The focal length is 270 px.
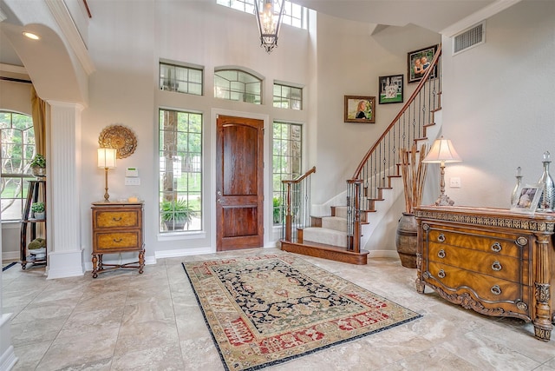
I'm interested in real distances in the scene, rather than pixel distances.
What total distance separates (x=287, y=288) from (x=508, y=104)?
9.75ft

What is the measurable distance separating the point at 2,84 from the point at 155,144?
2.48 meters

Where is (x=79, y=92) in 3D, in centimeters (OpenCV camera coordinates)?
(-243, -114, 335)

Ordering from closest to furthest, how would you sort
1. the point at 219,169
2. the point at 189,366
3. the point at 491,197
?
the point at 189,366
the point at 491,197
the point at 219,169

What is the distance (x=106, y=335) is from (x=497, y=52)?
14.7ft

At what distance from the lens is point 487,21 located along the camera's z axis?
2908mm

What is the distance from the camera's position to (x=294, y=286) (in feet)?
10.3

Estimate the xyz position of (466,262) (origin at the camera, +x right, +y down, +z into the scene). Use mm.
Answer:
(1725, 703, 2482)

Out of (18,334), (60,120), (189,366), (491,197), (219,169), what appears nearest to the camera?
(189,366)

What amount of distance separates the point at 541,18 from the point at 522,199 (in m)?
1.71

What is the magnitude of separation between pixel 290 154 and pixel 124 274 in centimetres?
355

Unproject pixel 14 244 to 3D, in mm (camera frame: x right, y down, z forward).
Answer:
(-4173, 935, 4324)

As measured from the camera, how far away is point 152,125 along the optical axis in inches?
161

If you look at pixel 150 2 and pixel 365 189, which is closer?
pixel 150 2

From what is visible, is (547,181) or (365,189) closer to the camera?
(547,181)

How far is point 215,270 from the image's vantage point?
3703 mm

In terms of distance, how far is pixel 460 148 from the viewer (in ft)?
10.5

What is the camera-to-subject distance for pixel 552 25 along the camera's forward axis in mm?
2436

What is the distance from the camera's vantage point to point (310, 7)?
2768mm

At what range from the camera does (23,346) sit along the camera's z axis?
197 cm

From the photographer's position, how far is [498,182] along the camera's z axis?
281 cm

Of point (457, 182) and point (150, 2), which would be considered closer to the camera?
point (457, 182)

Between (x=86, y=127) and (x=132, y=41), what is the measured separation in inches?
56.4
